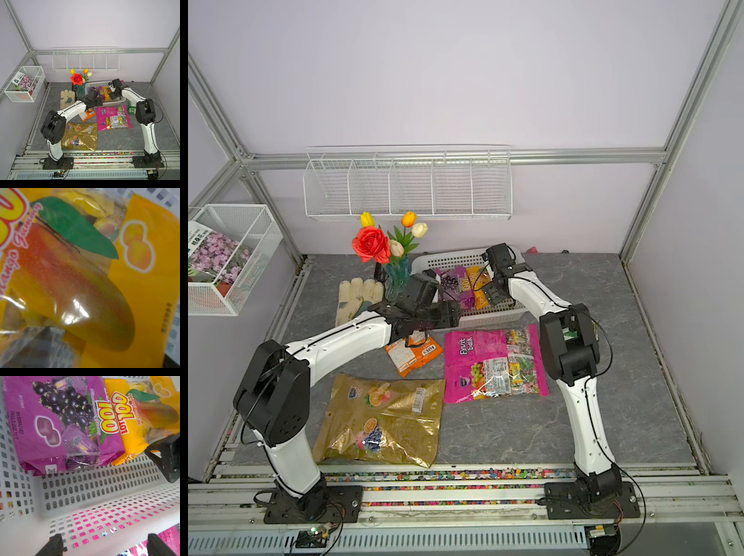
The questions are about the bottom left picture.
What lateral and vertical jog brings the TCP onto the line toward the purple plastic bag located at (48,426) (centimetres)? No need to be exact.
7 cm left; 7 cm up.
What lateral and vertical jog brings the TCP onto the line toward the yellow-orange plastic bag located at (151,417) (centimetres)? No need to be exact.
8 cm right; 8 cm up.
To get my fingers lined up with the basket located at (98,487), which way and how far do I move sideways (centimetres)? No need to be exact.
1 cm left.
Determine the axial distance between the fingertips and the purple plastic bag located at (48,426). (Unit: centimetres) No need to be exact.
About 9 cm.
